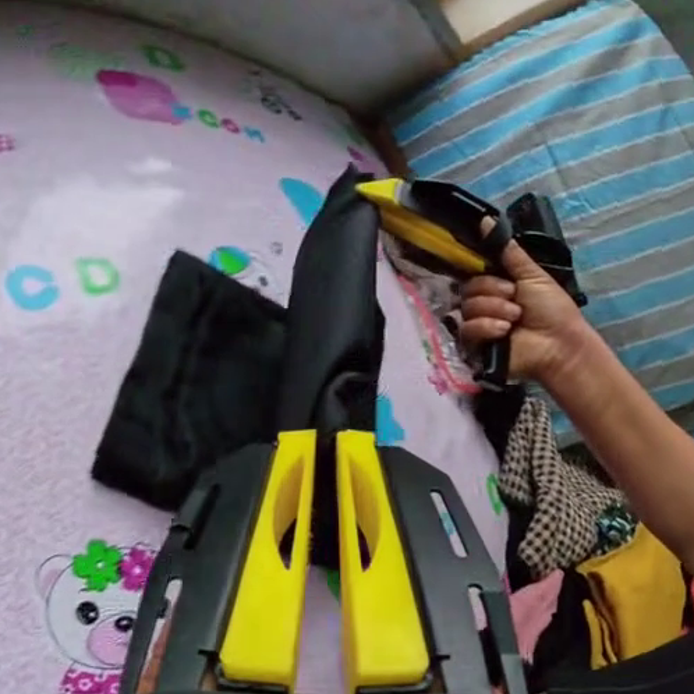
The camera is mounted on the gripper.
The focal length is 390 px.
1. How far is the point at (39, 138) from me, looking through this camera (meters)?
approx. 0.299 meters
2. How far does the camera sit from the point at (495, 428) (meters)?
approx. 0.851 meters
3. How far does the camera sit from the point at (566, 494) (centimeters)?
approx. 72.7 centimeters
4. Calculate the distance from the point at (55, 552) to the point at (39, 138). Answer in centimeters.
approx. 38.8 centimeters
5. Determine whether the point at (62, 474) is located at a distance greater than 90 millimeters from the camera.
yes
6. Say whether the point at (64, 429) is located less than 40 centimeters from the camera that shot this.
yes
